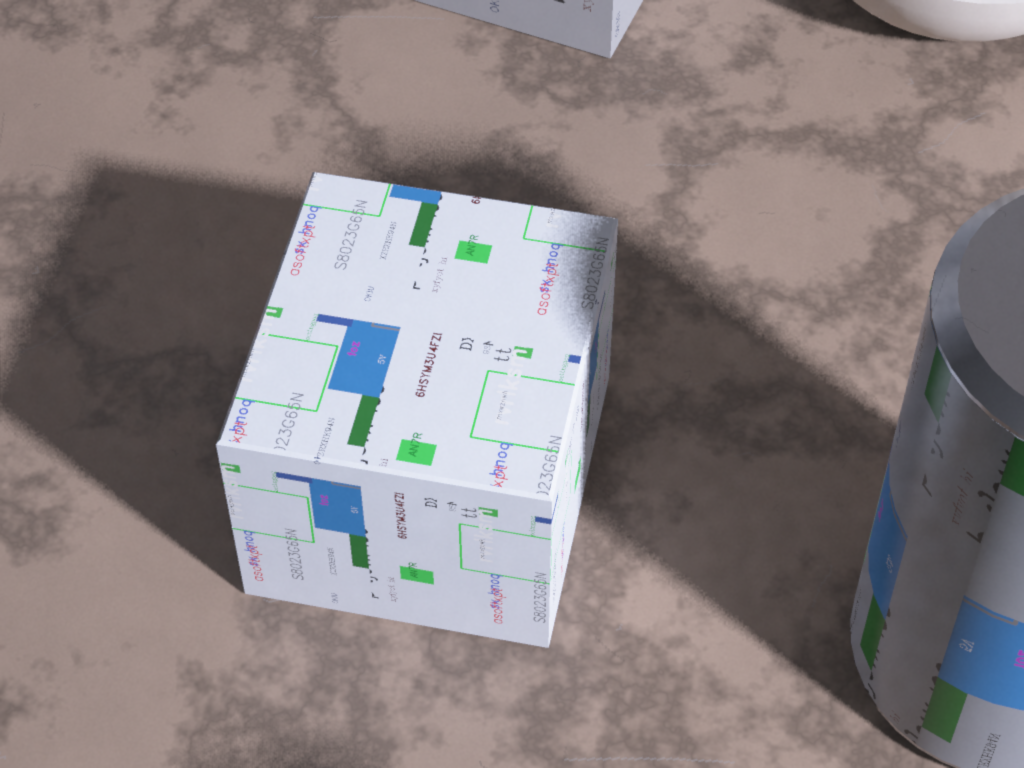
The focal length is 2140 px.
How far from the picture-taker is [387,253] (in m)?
0.461

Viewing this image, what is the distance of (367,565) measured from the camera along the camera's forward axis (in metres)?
0.458

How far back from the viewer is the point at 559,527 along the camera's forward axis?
0.449m

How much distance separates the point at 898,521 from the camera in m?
0.414

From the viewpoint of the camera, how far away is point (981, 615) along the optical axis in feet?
1.324

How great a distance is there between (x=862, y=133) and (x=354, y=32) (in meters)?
0.141

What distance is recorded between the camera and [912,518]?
0.405 m

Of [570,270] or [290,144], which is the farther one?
[290,144]

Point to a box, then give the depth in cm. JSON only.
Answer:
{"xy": [422, 407], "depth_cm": 43.6}

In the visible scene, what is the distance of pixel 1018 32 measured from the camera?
1.835ft

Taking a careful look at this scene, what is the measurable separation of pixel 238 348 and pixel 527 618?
10.9 centimetres

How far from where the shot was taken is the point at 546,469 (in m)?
0.427

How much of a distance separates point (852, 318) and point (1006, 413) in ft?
0.545

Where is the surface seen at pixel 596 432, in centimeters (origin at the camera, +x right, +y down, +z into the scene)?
(2.0, 1.1, 50.4)

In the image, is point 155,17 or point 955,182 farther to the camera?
point 155,17

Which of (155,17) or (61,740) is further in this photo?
(155,17)

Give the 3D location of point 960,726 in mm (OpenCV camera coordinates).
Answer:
(91, 70, 435)

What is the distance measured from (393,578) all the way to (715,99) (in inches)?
7.13
